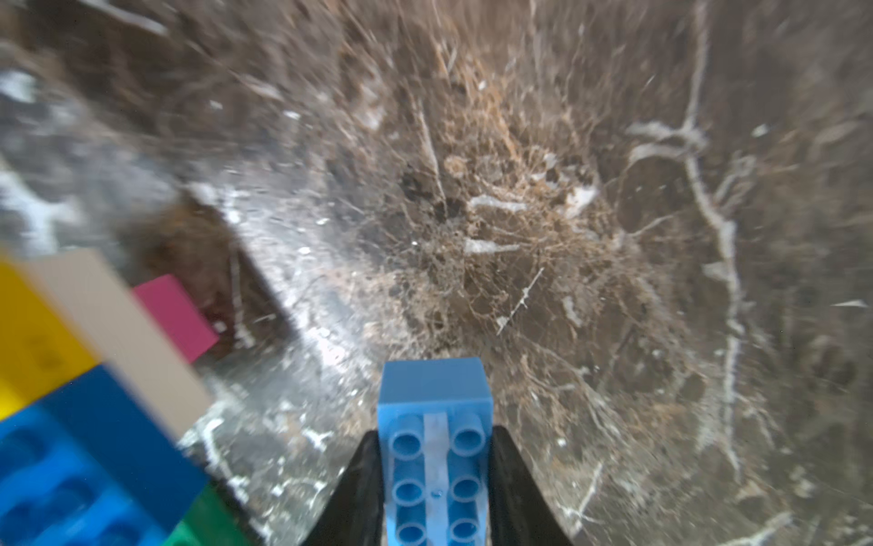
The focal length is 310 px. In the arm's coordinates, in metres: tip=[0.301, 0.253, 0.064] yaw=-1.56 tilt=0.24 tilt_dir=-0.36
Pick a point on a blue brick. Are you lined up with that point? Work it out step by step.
Blue brick: at (434, 395)
Going straight down, the gripper lands at: (436, 447)
Gap right in the image ≈ -0.001 m
Gap up in the image ≈ 0.021 m
Image right, in the arm's axes = (cos(yaw), sin(yaw)) = (cos(-1.56), sin(-1.56)) = (0.011, -1.000)
Image up, in the arm's axes = (-sin(yaw), cos(yaw)) = (1.000, 0.011)
Move = gap right * image right + gap up * image up = -0.001 * (0.011, -1.000) + 0.021 * (1.000, 0.011) = (0.021, 0.001) m
New position = tip + move = (0.301, 0.253) + (0.021, 0.001) = (0.322, 0.254) m
Distance to move = sqrt(0.021^2 + 0.001^2) = 0.021 m
Lined up (within 0.02 m)? 0.021 >= 0.02, so no
